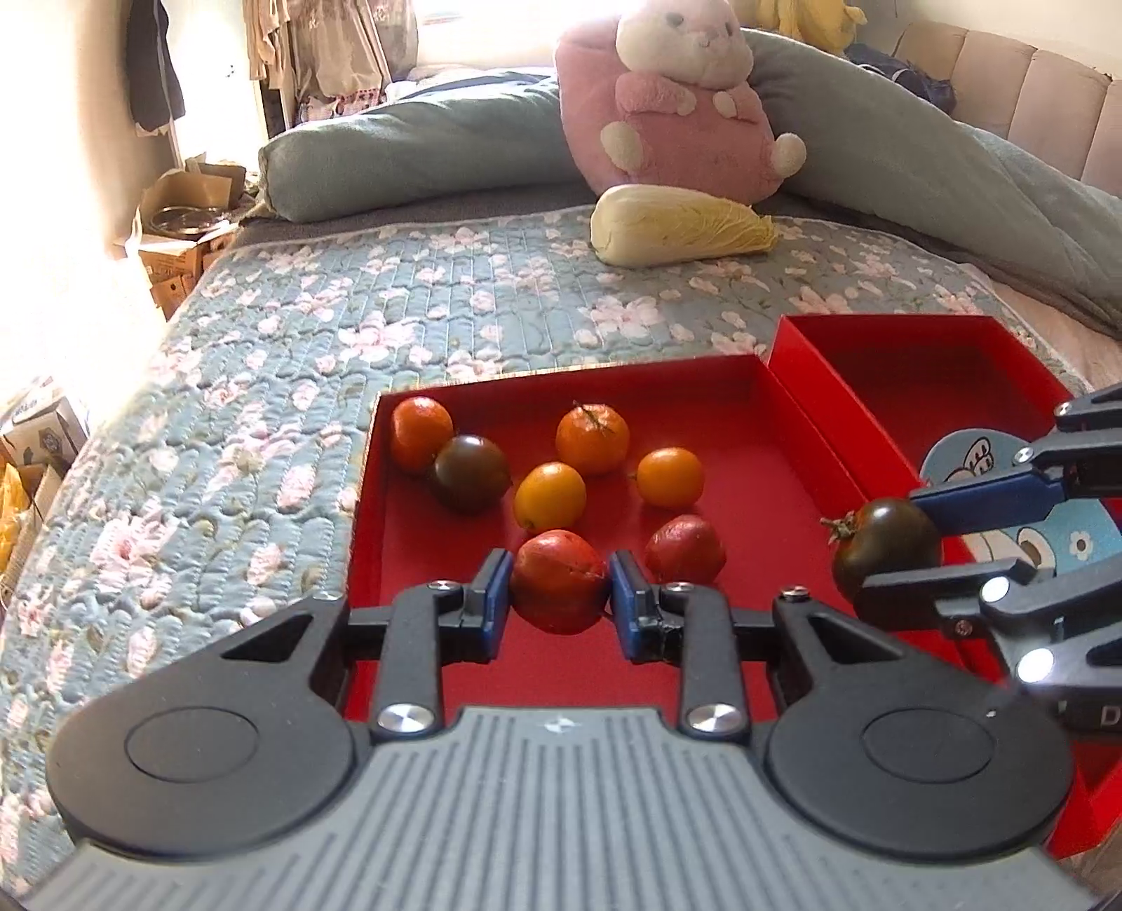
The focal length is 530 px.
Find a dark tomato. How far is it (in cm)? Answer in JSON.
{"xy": [890, 536], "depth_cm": 13.1}
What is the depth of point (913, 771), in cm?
3.9
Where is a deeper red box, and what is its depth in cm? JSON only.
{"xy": [886, 387], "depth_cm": 33.9}
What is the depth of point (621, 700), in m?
0.19
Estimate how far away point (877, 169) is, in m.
0.61
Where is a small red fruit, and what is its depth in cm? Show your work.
Pixel: (559, 580)
Edges: (547, 631), (572, 532)
Size in the image = sqrt((572 - 547)**2 + (631 - 532)**2) = 102 px
Real size ~ 2.9 cm
Distance from the camera = focal length * real size / size in the image = 530 * 2.9 / 102 = 15.1 cm
